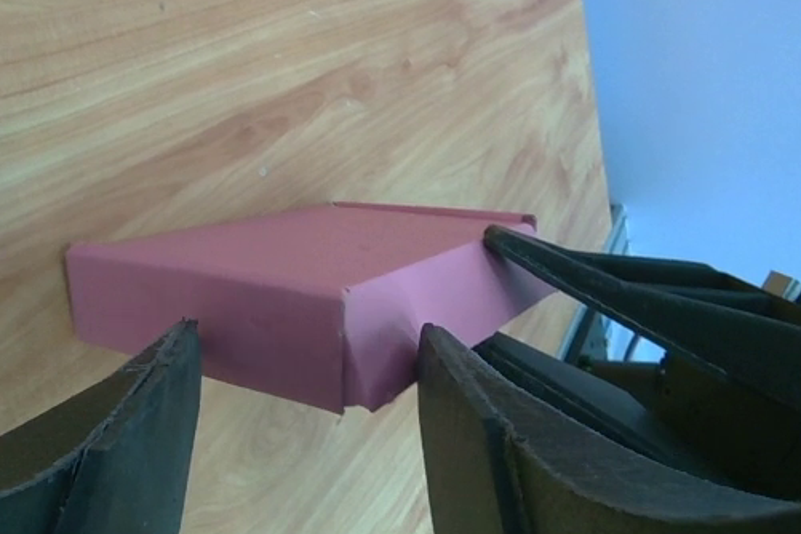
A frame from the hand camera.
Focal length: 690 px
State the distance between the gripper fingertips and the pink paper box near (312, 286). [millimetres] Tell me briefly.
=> Something like 19 millimeters.
